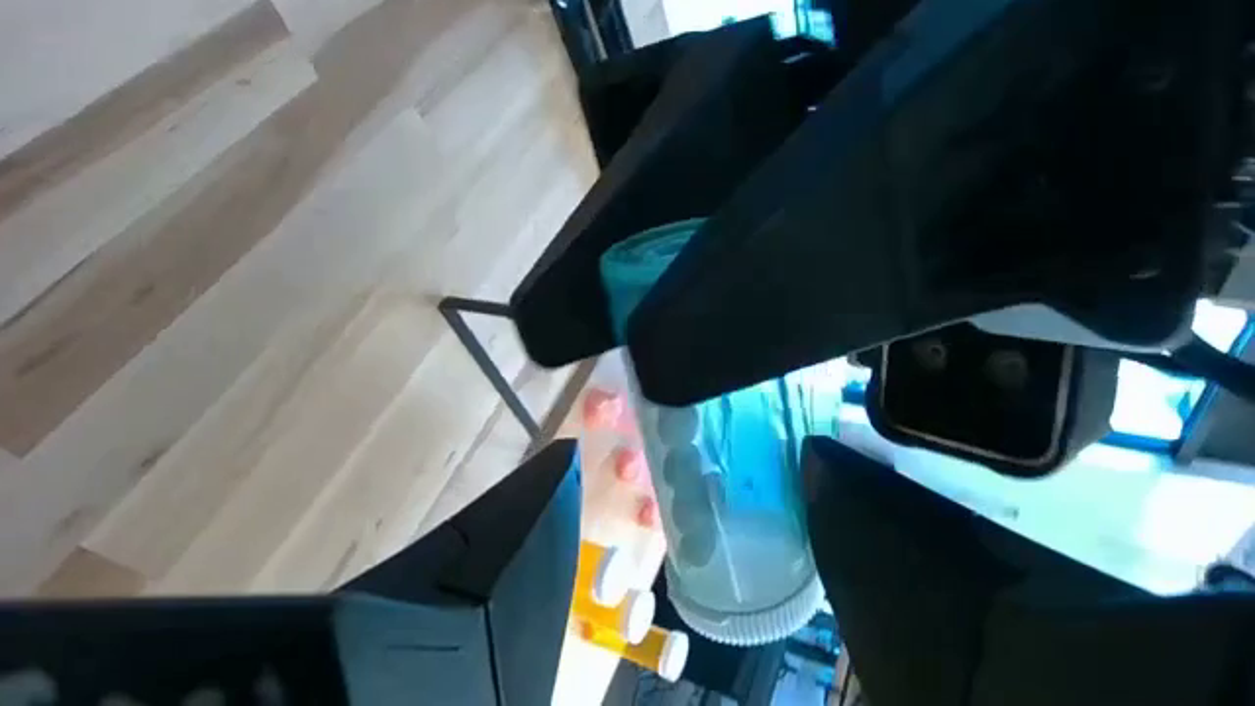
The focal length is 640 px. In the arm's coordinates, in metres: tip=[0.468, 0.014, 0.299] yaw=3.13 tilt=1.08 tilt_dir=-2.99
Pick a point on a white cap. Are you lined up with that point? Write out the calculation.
White cap: at (673, 657)
Going straight down, the gripper lands at: (701, 462)
Error right in the picture ≈ 0.200 m, after correcting for the viewing angle (in raw pixels, the point is left of the landing spot)
Error up in the picture ≈ -0.213 m
Picture right, in the arm's axes = (cos(yaw), sin(yaw)) = (cos(3.13), sin(3.13)) = (-1.000, 0.012)
Picture up, in the arm's axes = (-sin(yaw), cos(yaw)) = (-0.012, -1.000)
Move = error right * picture right + error up * picture up = 0.200 * (-1.000, 0.012) + (-0.213) * (-0.012, -1.000) = (-0.197, 0.215) m
New position = tip + move = (0.468, 0.014) + (-0.197, 0.215) = (0.271, 0.229) m
Distance to move = sqrt((-0.197)^2 + 0.215^2) = 0.292 m
Lined up (within 0.02 m)? 0.292 >= 0.02, so no
